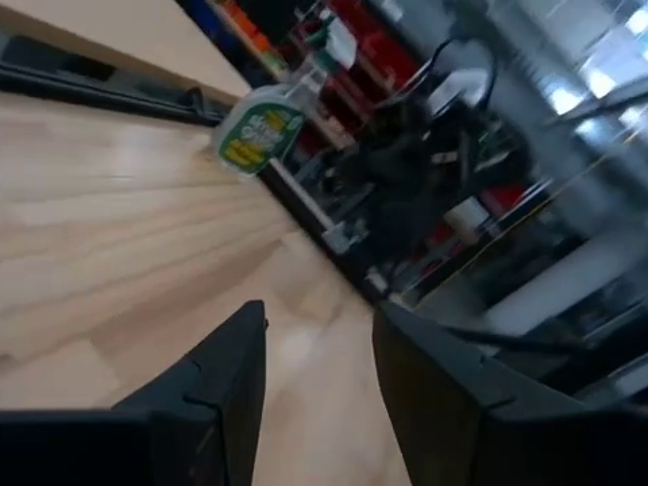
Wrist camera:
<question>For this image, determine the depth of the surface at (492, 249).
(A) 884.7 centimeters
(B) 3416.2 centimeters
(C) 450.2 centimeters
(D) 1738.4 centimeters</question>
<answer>C</answer>
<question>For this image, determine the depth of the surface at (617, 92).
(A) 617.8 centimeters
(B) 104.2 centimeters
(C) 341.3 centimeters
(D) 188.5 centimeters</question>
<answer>C</answer>
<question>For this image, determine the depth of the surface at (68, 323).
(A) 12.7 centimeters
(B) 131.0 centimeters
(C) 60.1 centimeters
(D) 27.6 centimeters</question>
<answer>D</answer>
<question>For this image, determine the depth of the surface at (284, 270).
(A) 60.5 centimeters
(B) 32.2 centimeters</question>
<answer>A</answer>
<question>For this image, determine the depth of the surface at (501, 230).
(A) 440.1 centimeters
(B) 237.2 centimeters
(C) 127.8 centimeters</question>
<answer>A</answer>
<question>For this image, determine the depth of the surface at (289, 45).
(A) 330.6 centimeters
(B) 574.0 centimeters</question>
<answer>A</answer>
